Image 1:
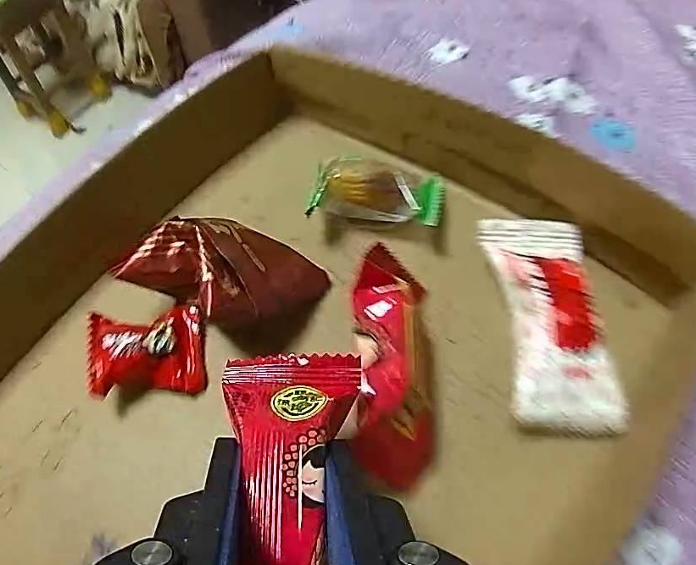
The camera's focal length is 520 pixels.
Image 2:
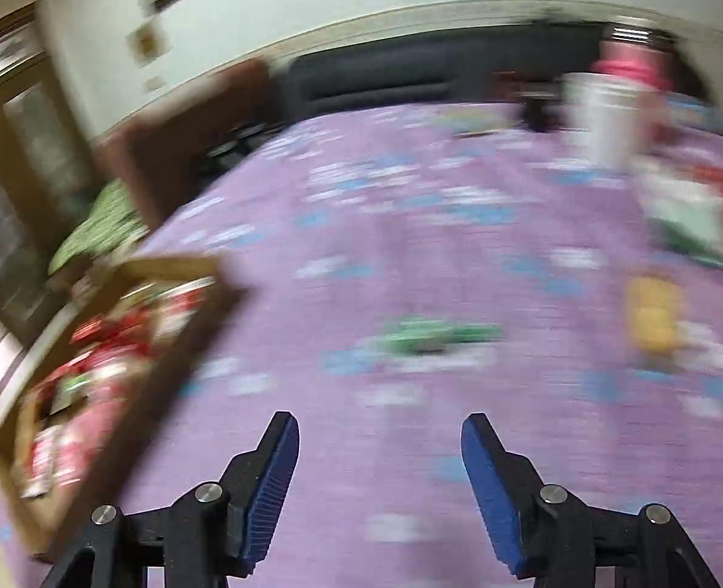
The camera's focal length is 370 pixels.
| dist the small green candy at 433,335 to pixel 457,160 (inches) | 11 |
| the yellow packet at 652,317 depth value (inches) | 8 |
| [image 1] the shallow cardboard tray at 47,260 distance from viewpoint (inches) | 7 |
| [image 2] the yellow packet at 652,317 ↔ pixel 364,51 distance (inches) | 62 |
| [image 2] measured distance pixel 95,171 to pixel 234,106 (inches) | 83 |
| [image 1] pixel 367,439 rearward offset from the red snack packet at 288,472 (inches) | 1 |
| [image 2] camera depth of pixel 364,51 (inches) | 53 |
